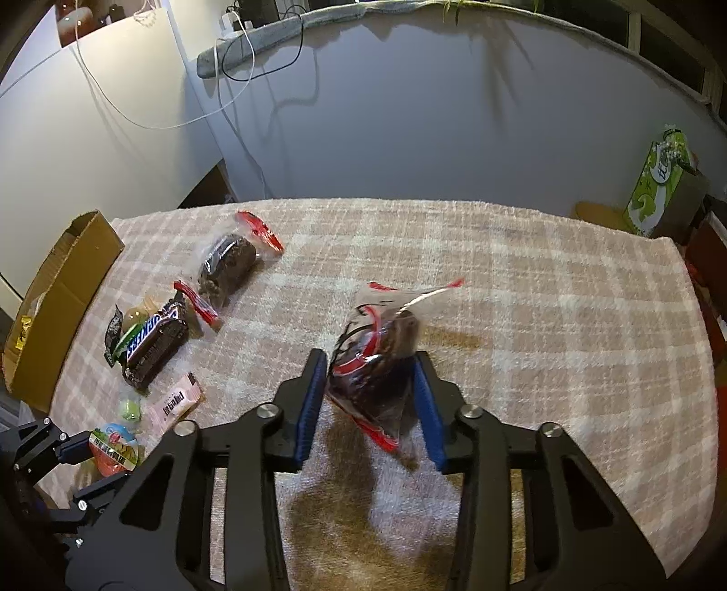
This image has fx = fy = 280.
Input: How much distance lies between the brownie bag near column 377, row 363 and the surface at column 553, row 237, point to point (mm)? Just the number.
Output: 165
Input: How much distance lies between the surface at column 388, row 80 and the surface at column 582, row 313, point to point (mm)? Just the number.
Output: 540
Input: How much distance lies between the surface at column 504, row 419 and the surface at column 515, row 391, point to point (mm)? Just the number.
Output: 16
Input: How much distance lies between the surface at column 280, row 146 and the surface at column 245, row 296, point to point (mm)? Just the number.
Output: 592
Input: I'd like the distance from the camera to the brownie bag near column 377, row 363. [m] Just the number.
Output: 0.102
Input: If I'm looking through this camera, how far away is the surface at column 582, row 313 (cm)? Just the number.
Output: 13.4
